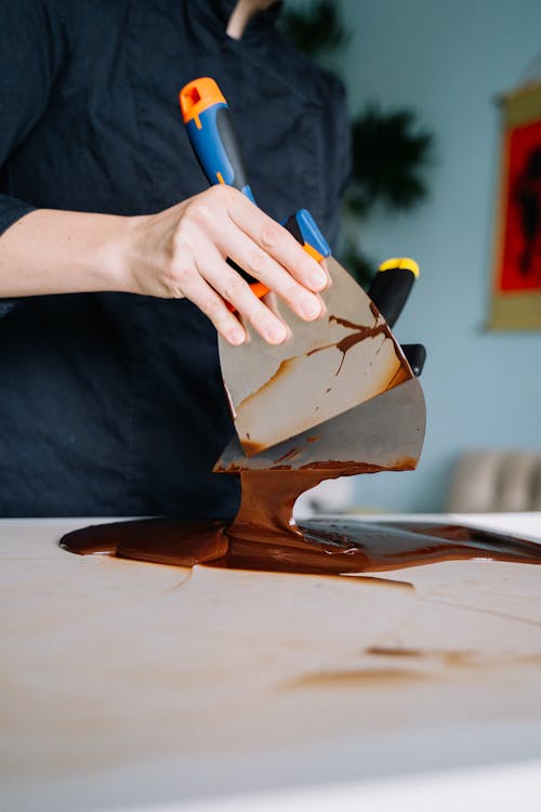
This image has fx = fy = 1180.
distance from camera to the chocolate covered blade at [347, 439]	88.4 cm
distance from camera to the orange and blue tool handle at [231, 161]	88.8 cm
nearer of the spot at [15, 388] and the spot at [235, 689]	The spot at [235, 689]
the spot at [130, 429] depth from viewpoint	104.9 cm
the spot at [127, 117] depth (from camera)	103.3 cm
